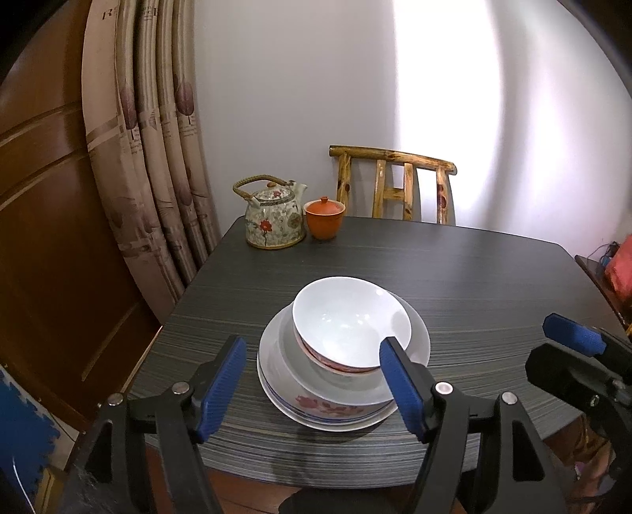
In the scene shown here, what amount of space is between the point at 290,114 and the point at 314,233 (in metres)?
0.46

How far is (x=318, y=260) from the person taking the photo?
0.48 meters

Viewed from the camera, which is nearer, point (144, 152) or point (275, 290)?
point (275, 290)

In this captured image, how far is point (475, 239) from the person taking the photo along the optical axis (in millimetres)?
553

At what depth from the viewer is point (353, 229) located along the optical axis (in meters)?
0.58

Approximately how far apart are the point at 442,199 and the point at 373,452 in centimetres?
70.5

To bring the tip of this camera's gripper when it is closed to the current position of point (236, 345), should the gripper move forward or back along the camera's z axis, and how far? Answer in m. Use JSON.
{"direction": "back", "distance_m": 0.031}

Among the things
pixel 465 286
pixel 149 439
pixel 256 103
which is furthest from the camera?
pixel 256 103

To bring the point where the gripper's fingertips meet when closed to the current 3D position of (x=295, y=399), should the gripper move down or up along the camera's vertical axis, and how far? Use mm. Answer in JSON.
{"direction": "down", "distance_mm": 83}

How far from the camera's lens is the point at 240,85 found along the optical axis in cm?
62.4

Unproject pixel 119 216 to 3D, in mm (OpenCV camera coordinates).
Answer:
(-625, -177, 585)

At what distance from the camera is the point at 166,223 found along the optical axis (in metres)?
0.71

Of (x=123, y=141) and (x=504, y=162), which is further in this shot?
(x=504, y=162)

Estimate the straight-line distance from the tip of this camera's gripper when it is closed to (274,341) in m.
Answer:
0.15

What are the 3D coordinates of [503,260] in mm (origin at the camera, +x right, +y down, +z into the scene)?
(491, -29, 479)

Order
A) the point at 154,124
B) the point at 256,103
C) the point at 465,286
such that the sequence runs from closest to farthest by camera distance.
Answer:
the point at 465,286 → the point at 154,124 → the point at 256,103

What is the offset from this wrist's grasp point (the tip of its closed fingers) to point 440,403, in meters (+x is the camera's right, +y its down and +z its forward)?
(0.044, 0.010, -0.065)

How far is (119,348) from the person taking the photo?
0.65 metres

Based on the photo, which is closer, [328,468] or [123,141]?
[328,468]

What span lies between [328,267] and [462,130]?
651mm

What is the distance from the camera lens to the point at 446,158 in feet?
2.13

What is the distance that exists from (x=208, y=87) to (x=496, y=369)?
110.3 cm

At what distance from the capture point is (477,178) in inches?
25.71

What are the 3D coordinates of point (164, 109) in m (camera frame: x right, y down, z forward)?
(-0.492, -0.541, 0.560)

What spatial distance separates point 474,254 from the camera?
496mm

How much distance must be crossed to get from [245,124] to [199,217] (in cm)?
40.8

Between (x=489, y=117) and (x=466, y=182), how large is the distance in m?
0.26
